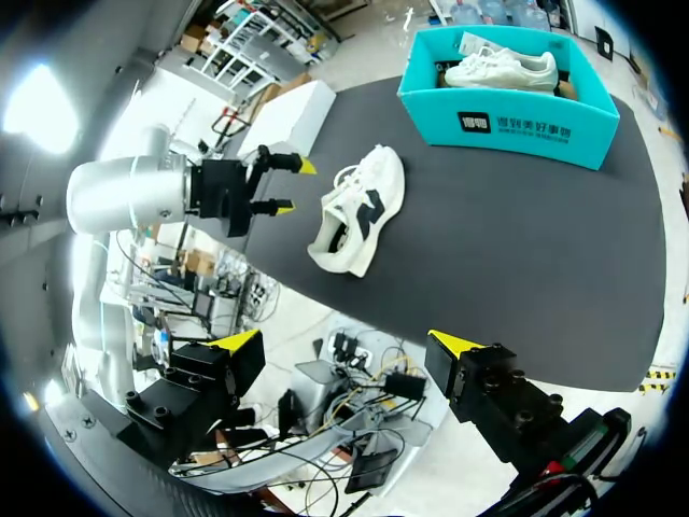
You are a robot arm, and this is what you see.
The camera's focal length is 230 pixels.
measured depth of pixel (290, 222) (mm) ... 651
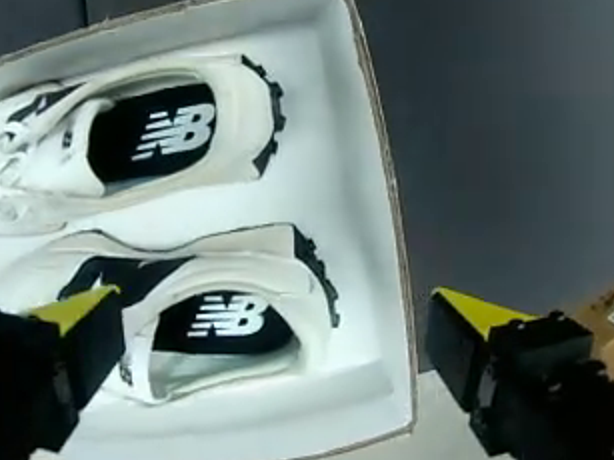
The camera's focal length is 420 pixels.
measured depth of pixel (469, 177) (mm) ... 338
